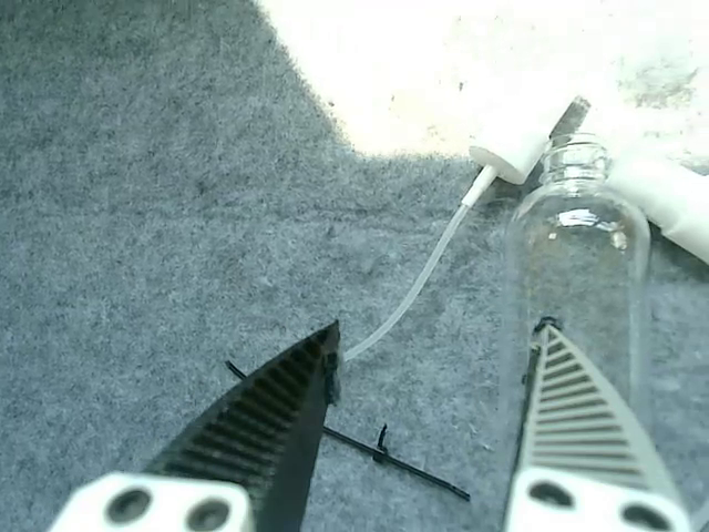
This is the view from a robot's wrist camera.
does the surface at (x=264, y=338) sit closer to the lens than the surface at (x=72, y=265) does
True or false?
True.
What distance separates the surface at (x=573, y=89) from the camera (millimetres)?
181 mm.
Between the surface at (x=129, y=108) and the surface at (x=668, y=448), what's the distance (millimetres)?
272 mm.
Distance from the surface at (x=573, y=89) to the surface at (x=72, y=265) (millimetres)?
243 mm.
